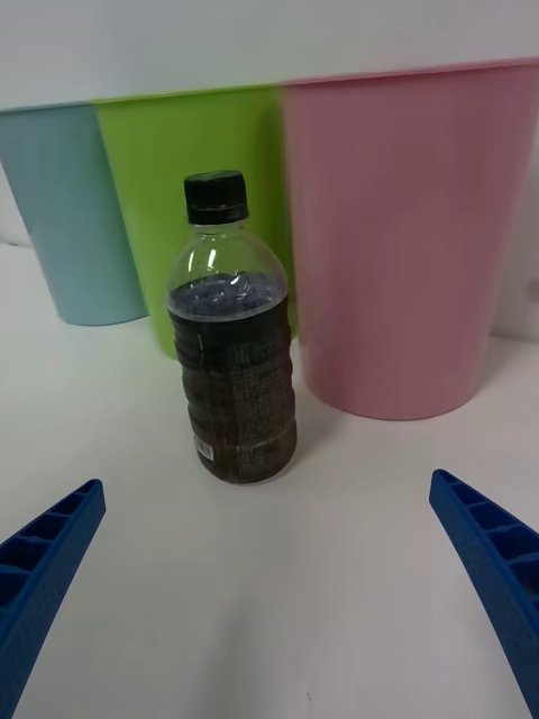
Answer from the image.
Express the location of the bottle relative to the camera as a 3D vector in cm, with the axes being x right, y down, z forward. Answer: (-1.5, -1.3, 22.8)
